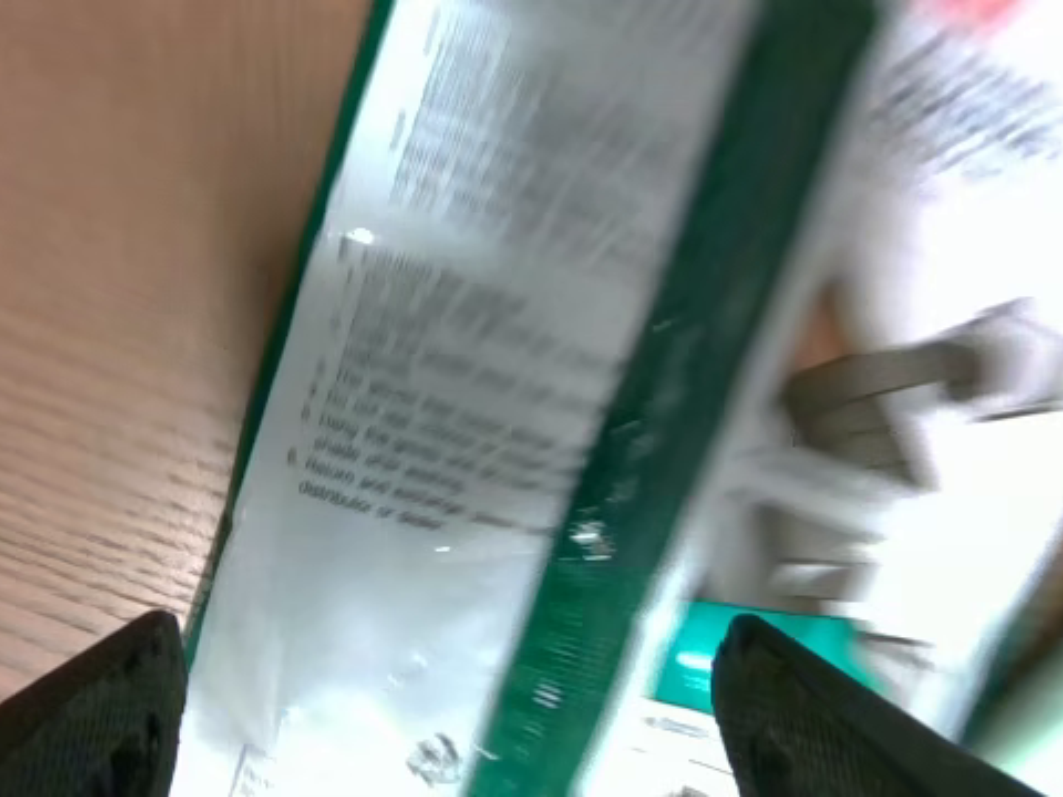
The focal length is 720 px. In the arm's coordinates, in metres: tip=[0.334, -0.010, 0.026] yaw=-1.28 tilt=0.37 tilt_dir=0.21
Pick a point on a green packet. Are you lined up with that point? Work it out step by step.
Green packet: pixel (545, 302)
Going straight down, the gripper lands at: (434, 594)
Offset right in the image ≈ 0.017 m
Offset up in the image ≈ 0.047 m
Image right, in the arm's axes = (cos(yaw), sin(yaw)) = (cos(-1.28), sin(-1.28)) = (0.287, -0.958)
Image up, in the arm's axes = (-sin(yaw), cos(yaw)) = (0.958, 0.287)
Move = offset right × image right + offset up × image up = 0.017 × (0.287, -0.958) + 0.047 × (0.958, 0.287) = (0.050, -0.003) m
New position = tip + move = (0.334, -0.010) + (0.050, -0.003) = (0.384, -0.013) m
Length of the move = √(0.050² + (-0.003)²) = 0.050 m
Lined up (within 0.02 m)? 0.050 ≥ 0.02, so no
